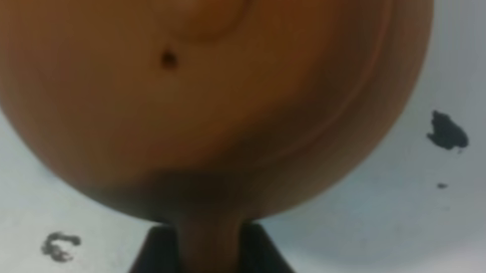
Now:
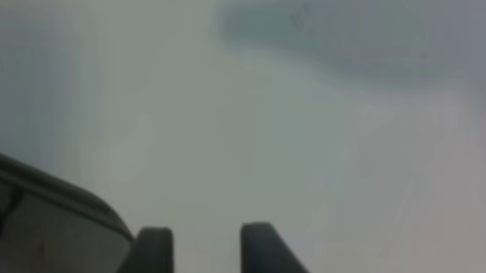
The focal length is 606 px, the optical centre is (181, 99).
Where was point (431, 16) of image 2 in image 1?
out of view
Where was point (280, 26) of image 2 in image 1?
out of view
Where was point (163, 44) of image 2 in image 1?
out of view
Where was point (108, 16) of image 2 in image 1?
out of view
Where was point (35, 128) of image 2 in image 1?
out of view
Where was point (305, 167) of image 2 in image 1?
out of view
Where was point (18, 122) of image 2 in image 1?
out of view
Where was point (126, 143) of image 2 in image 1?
out of view
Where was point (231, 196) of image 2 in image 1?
out of view
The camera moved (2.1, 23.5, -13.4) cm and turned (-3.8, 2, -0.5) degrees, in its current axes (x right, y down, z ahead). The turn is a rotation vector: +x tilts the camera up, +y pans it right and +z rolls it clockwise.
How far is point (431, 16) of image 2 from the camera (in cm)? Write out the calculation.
In image 1: out of view, so can't triangulate
Estimated depth: about 32.1 cm
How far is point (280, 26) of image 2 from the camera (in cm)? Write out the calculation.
In image 1: out of view, so can't triangulate
Estimated depth: about 32.4 cm
